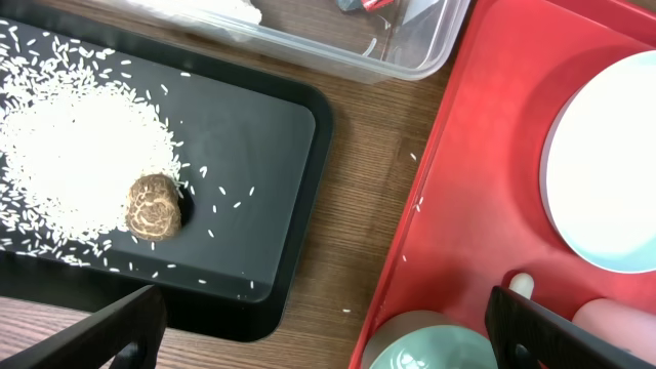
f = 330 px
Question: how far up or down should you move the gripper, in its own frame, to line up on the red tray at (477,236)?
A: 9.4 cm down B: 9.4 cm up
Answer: A

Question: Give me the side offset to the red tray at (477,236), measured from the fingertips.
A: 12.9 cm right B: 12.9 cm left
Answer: A

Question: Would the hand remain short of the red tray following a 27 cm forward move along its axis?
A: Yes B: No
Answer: B

